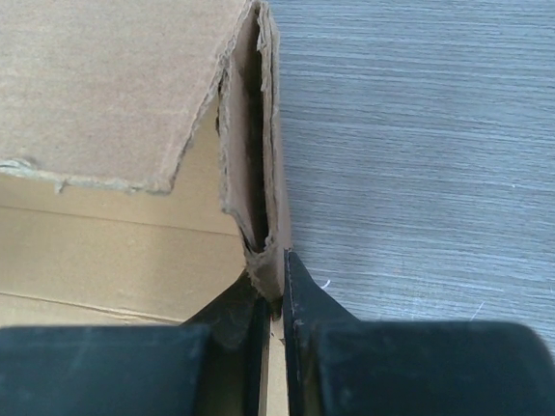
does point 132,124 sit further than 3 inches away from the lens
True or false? false
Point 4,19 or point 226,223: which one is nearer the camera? point 4,19
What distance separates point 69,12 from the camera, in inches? 3.1
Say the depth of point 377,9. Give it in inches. 9.9
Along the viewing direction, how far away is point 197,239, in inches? 9.9
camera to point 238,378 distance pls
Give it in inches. 2.2
